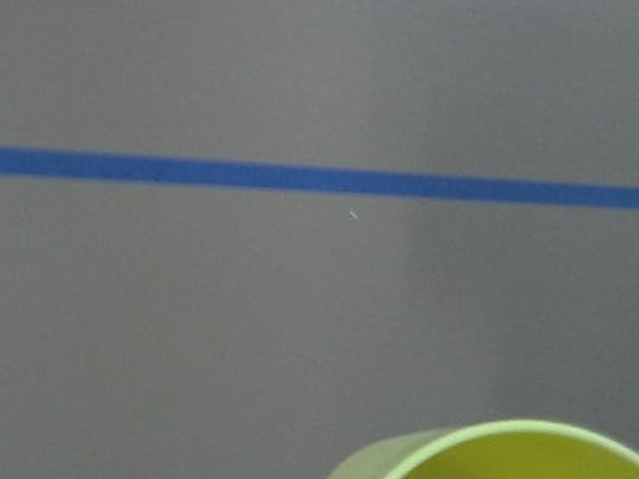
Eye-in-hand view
I need to know which of the surface at (618, 238) and the surface at (119, 433) is farther from the camera. Tell me briefly. -> Farther: the surface at (618, 238)
Is it more than 100 millimeters from the camera to the surface at (327, 174)? True or false? -> True.
Estimate how far the surface at (119, 433) lies from the surface at (327, 174) in the physical scene. Tell me briefly. -> Estimated: 130 millimeters.
Work out how far the surface at (512, 321) is from the camera's viewpoint. Tell me briefly. -> Depth: 353 millimeters.
Based on this photo, what's the distance between the surface at (228, 347) and the surface at (512, 321)? Tell me briefly. -> About 131 millimeters.
